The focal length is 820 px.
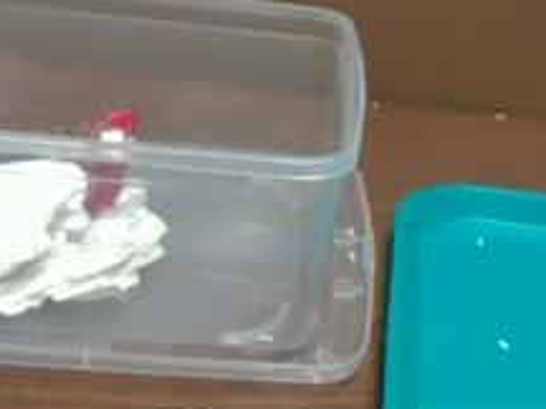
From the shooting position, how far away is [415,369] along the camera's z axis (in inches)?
13.80

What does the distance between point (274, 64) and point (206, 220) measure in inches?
6.74

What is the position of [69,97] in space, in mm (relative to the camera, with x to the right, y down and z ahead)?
(-113, -61, 493)

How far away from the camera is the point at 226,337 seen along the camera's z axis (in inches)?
14.04

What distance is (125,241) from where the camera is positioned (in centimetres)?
33.4

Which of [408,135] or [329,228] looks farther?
[408,135]

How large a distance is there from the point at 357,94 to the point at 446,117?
0.885 ft

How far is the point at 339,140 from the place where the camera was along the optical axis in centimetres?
34.1

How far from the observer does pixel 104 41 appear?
466 millimetres

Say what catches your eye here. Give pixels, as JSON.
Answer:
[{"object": "tub", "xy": [322, 137]}]

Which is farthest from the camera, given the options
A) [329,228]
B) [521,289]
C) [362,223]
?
[362,223]

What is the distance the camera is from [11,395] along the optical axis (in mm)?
337

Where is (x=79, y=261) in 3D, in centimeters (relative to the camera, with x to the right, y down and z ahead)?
(-7.8, 2.4, 35.8)

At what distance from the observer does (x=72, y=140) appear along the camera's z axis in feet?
0.973

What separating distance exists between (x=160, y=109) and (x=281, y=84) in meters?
0.074

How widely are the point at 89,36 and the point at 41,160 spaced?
18.2 centimetres

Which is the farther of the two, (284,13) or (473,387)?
(284,13)

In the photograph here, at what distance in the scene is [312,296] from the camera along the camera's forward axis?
341 millimetres
